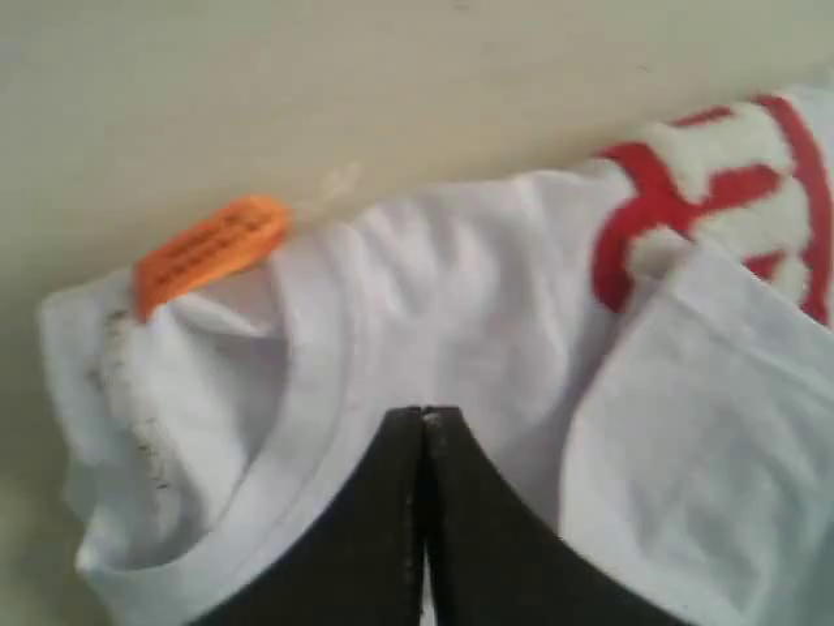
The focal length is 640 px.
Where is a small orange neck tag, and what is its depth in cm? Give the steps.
Location: (210, 249)
Edges: (135, 292), (288, 209)
Apparent size = √((288 - 135)² + (292 - 209)²) = 174 px
Actual size ≈ 4.8 cm
Distance = focal length × actual size / apparent size = 640 × 4.8 / 174 = 17.7 cm
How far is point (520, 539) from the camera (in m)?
0.074
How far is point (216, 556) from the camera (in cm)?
18.1
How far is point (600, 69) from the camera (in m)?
0.245
